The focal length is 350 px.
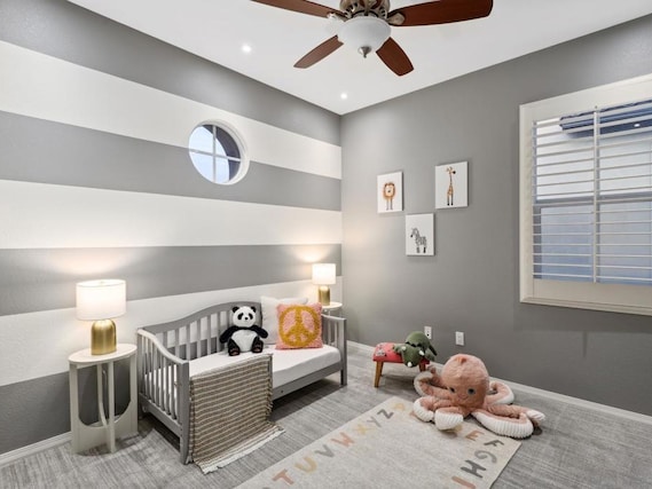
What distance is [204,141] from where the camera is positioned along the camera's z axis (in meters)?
3.13

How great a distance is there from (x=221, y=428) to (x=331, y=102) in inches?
131

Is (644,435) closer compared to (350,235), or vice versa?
(644,435)

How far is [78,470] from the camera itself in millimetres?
2053

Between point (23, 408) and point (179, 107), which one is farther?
point (179, 107)

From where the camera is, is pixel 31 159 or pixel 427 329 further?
pixel 427 329

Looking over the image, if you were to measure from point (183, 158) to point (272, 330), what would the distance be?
1.64 meters

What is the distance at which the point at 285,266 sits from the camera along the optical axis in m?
3.68

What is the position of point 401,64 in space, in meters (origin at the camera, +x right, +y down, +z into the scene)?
(0.51, -1.20, 2.30)

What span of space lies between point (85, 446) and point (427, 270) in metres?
3.02

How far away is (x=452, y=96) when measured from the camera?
3.32 metres

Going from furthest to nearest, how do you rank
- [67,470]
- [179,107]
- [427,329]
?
[427,329], [179,107], [67,470]

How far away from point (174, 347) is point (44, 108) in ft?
6.08

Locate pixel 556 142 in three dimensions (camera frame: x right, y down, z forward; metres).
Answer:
(1.81, -0.80, 2.66)

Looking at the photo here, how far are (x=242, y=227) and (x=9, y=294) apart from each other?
1.66 m

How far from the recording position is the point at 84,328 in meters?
2.41

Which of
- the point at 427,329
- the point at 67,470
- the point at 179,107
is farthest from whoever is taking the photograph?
the point at 427,329

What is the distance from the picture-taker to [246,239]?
131 inches

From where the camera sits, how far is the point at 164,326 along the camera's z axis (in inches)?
106

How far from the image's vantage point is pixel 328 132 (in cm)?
417

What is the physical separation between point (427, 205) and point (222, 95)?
221 centimetres

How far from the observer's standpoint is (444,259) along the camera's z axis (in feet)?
11.2

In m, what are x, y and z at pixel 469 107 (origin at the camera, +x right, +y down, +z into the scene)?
(1.34, -1.29, 3.20)
